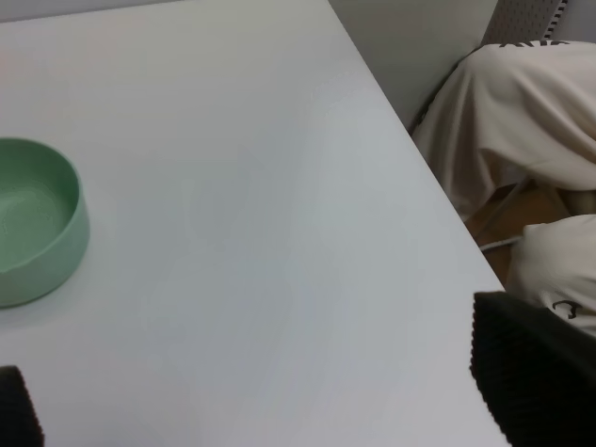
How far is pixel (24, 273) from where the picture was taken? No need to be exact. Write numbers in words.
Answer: Three hundred sixty-nine millimetres.
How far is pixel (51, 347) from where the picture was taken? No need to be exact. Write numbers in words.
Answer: Three hundred eighty-two millimetres.
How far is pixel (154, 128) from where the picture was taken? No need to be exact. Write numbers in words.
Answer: Five hundred twenty-three millimetres.
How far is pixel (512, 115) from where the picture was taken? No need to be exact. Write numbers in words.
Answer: Eight hundred forty-seven millimetres.
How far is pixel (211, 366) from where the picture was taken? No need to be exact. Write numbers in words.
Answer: Three hundred eighty-two millimetres.
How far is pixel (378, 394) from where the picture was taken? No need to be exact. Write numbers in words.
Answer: Three hundred eighty millimetres.
